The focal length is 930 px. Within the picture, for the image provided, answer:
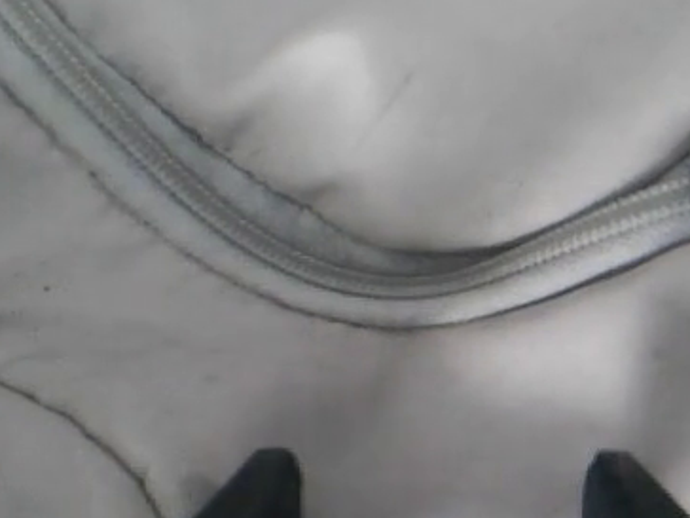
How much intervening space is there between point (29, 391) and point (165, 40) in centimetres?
5.8

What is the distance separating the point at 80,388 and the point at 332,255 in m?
0.043

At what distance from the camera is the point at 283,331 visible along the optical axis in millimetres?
150

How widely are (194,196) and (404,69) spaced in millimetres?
39

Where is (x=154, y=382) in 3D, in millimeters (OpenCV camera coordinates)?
(-28, 19, 144)

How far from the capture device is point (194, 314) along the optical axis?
14.9 centimetres

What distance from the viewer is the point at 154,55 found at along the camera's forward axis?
15.3 centimetres

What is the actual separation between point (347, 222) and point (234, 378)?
0.031 meters

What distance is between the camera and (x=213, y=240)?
149mm

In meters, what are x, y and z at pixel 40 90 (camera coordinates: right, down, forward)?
(-0.045, -0.025, 0.146)

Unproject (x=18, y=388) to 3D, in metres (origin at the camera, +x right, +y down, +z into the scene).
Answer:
(-0.047, 0.019, 0.142)

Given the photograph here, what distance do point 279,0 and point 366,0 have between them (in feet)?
0.046

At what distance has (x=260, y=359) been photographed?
0.148m

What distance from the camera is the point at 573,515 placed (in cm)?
14.0

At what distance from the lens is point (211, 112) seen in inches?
6.02

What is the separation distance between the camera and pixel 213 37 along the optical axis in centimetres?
15.3

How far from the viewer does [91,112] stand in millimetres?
147

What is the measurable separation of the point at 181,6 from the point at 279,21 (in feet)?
0.051
